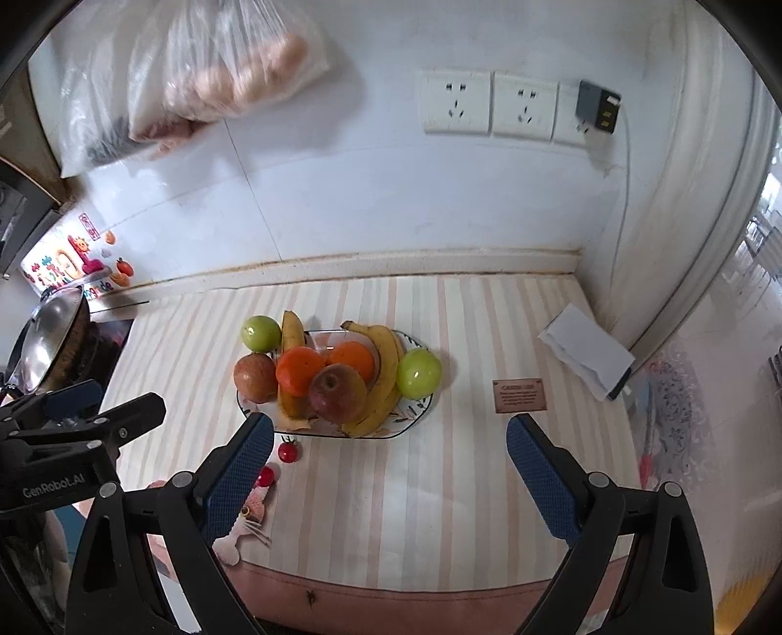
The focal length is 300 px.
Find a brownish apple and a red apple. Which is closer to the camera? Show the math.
Brownish apple: at (254, 377), depth ~ 36.0 cm
Red apple: at (337, 393), depth ~ 30.5 cm
Compare the depths: 30.5 < 36.0
Answer: red apple
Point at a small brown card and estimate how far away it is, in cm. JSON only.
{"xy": [519, 394], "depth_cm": 37.9}
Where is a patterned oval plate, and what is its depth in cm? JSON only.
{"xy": [420, 408], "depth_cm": 36.2}
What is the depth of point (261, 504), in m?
0.322
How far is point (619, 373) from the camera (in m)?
0.346
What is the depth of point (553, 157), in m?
0.332
